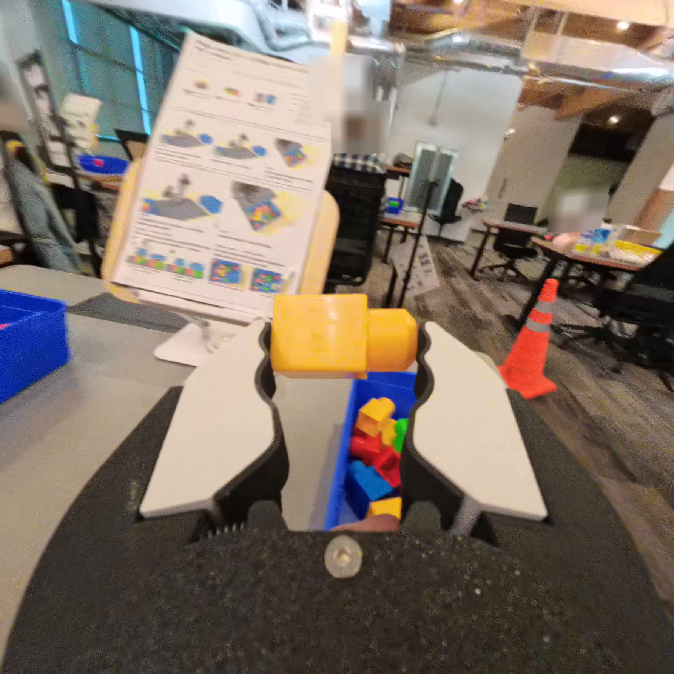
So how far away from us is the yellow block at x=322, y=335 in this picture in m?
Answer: It's roughly 0.120 meters from the lens.
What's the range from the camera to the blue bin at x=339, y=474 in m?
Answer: 0.284 meters.
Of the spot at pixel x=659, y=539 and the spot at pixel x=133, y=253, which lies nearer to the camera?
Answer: Closer: the spot at pixel x=133, y=253
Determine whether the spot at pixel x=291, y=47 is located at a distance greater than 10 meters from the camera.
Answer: no
